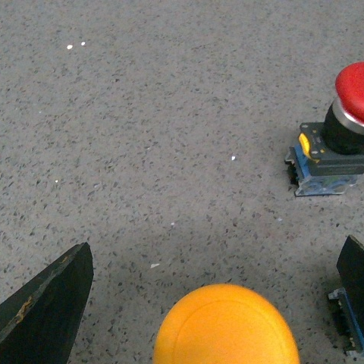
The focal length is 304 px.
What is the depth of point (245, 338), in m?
0.08
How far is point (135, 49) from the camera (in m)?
0.26
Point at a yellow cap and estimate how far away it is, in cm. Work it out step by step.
Location: (226, 326)
Edge pixels: (162, 323), (286, 323)
Size in the image = 286 - 162 = 124 px
True size ≈ 3.4 cm
Depth = focal length * true size / size in the image = 304 * 3.4 / 124 = 8.3 cm
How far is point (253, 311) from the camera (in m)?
0.08
